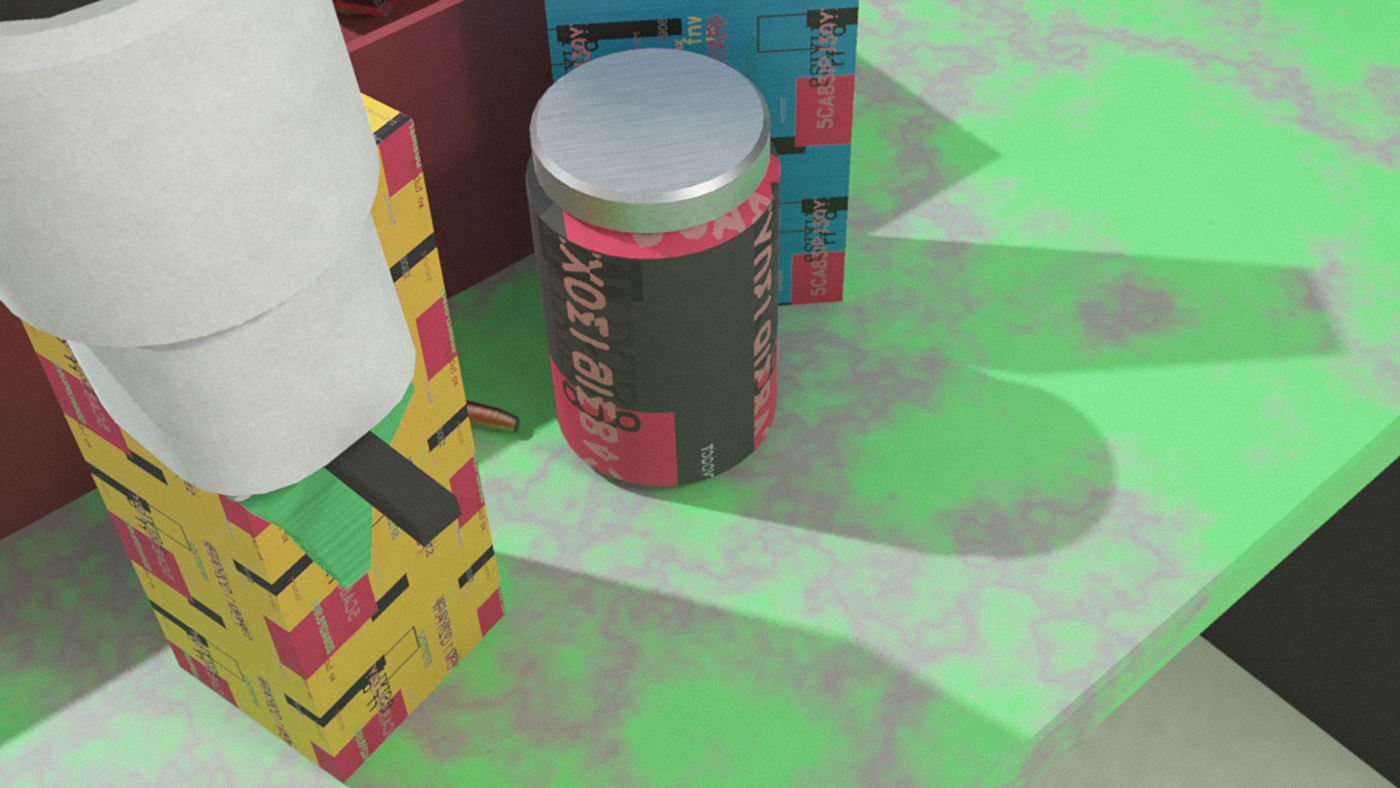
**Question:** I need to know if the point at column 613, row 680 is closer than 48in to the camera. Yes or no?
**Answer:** yes

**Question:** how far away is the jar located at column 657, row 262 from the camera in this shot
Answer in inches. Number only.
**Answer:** 19.1

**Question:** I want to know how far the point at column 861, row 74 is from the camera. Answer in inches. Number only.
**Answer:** 28.1

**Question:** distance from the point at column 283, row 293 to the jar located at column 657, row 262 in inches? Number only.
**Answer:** 9.7

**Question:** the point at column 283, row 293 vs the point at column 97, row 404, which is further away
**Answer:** point at column 97, row 404

